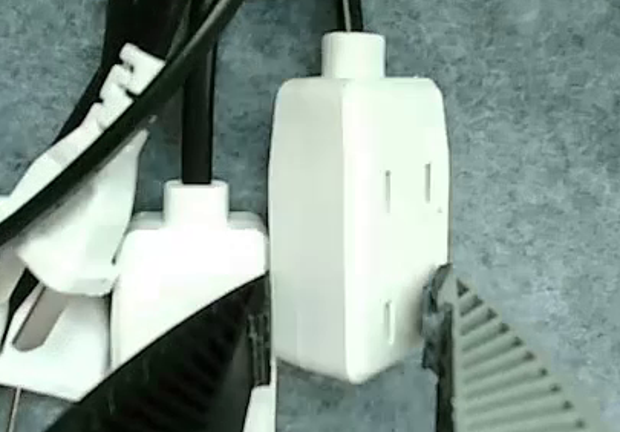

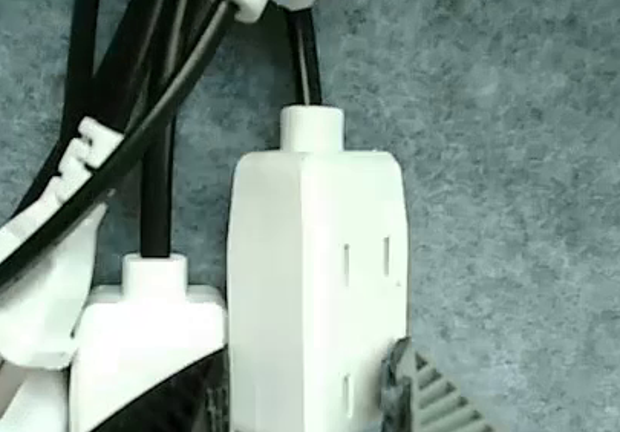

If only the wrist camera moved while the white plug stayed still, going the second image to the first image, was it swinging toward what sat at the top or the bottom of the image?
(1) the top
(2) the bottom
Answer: (2) the bottom
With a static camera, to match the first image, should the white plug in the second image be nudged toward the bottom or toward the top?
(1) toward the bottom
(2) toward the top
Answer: (2) toward the top
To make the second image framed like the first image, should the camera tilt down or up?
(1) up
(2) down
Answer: (2) down
